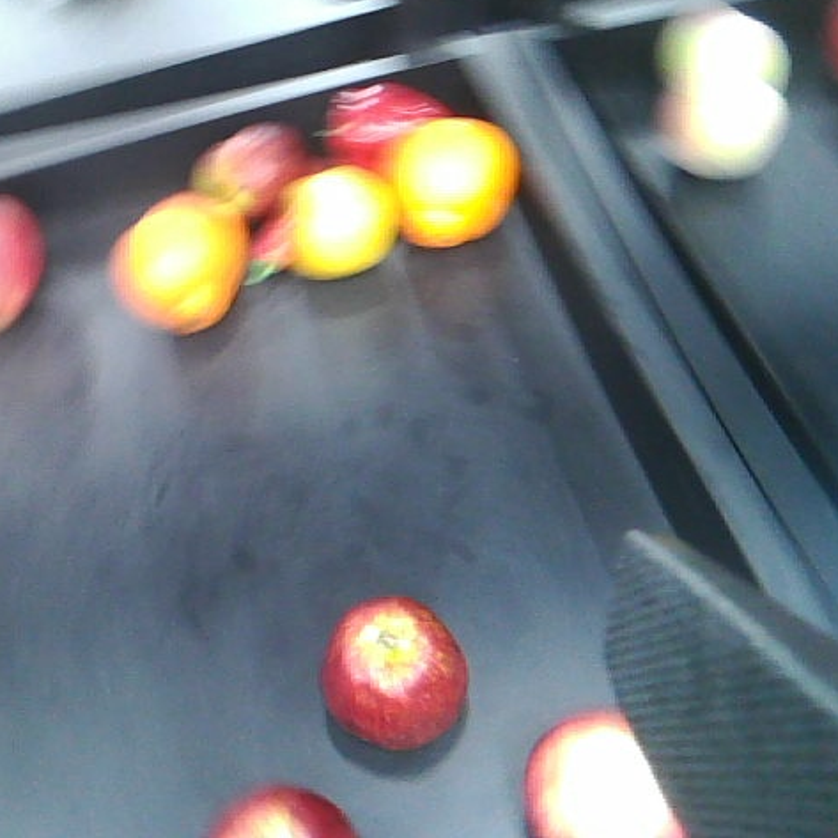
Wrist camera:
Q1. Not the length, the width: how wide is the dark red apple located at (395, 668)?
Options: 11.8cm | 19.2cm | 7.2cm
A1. 7.2cm

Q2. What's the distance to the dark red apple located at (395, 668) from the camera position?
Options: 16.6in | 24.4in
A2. 16.6in

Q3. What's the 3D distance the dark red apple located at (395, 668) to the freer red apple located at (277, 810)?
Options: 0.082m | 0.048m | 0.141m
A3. 0.082m

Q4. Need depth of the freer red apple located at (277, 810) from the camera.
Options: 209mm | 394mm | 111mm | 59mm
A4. 394mm

